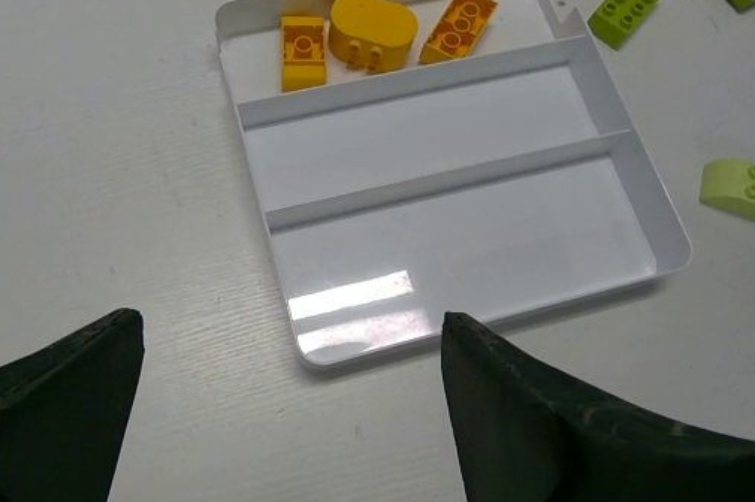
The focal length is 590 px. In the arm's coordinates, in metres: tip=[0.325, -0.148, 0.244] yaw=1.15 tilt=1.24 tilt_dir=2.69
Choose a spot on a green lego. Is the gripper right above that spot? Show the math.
Green lego: pixel (625, 9)
Spot straight below the gripper: (274, 414)
Gap right in the picture: about 0.264 m
Gap up in the picture: about 0.303 m
Picture right, in the arm's axes = (cos(yaw), sin(yaw)) = (cos(1.15), sin(1.15)) = (0.408, 0.913)
Picture up, in the arm's axes = (-sin(yaw), cos(yaw)) = (-0.913, 0.408)
Move = gap right * picture right + gap up * picture up = 0.264 * (0.408, 0.913) + 0.303 * (-0.913, 0.408) = (-0.169, 0.365) m
Target = tip + move = (0.325, -0.148) + (-0.169, 0.365) = (0.156, 0.217) m
Length of the move = sqrt((-0.169)^2 + 0.365^2) = 0.402 m
Lined up (within 0.02 m)? 0.402 >= 0.02, so no
